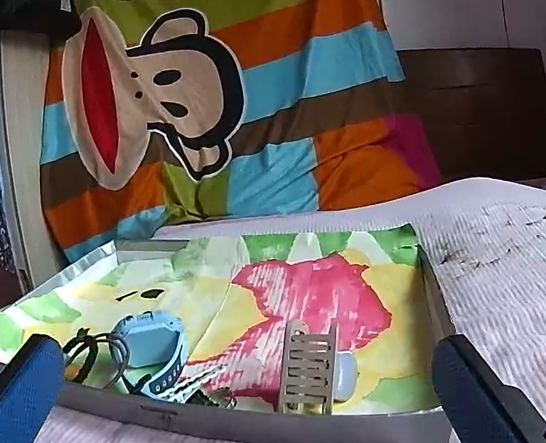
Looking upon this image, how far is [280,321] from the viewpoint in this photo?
360mm

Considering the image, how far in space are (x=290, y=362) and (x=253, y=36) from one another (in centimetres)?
149.5

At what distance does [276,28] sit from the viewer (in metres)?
1.50

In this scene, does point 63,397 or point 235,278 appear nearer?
point 63,397

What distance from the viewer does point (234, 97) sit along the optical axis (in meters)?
1.50

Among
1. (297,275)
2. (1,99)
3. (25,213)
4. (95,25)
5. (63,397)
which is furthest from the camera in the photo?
(95,25)

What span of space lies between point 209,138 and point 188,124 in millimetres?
90

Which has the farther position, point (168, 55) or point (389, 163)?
point (168, 55)

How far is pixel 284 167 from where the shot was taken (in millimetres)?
1341

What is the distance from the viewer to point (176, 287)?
0.43 meters

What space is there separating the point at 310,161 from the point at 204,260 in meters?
0.94

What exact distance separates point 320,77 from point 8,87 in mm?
1054

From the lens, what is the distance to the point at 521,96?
57.71 inches

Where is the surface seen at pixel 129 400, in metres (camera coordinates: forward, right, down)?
(0.228, -0.081, 0.104)

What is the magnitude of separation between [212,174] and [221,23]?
618 millimetres

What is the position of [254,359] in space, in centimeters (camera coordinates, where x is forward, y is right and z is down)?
(30.6, -1.3, 10.0)

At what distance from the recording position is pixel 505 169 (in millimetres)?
1512

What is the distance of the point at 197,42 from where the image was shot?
5.011ft

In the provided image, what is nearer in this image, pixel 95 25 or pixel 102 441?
pixel 102 441

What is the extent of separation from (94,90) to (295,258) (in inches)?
49.17

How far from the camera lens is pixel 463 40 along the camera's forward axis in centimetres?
149.6

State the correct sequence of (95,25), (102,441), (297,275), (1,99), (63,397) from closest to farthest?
(102,441) < (63,397) < (297,275) < (1,99) < (95,25)

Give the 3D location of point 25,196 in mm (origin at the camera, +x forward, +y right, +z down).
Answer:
(1285, -821, -82)
